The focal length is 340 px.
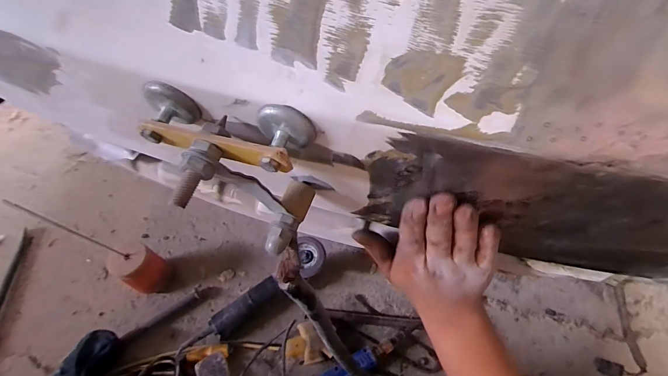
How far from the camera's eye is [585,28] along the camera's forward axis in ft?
0.438

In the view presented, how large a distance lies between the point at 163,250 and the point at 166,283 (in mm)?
104

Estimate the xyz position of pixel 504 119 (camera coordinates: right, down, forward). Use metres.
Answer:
(0.081, -0.033, 0.164)

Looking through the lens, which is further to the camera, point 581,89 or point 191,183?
point 191,183

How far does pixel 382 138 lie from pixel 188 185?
107mm

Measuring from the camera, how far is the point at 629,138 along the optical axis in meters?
0.158

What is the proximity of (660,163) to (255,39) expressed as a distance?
202 millimetres

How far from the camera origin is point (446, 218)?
0.730 ft

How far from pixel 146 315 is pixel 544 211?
83.4 centimetres

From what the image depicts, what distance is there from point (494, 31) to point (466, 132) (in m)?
0.047

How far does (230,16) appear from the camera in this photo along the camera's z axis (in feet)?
0.548

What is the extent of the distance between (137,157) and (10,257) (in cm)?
76.0

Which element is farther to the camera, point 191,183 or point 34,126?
point 34,126

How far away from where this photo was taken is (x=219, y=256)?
86.0 cm

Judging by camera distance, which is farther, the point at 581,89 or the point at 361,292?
the point at 361,292

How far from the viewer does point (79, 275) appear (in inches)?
32.58

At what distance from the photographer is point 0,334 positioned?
0.717 m

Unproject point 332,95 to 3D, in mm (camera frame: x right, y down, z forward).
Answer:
(-1, -48, 176)

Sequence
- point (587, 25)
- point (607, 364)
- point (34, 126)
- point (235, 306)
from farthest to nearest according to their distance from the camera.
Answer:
point (34, 126)
point (235, 306)
point (607, 364)
point (587, 25)

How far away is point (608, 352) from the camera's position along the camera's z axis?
75.0 centimetres

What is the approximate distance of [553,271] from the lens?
0.995 feet

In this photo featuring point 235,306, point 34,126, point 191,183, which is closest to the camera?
point 191,183

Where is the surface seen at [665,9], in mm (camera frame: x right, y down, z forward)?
(118, -64, 122)
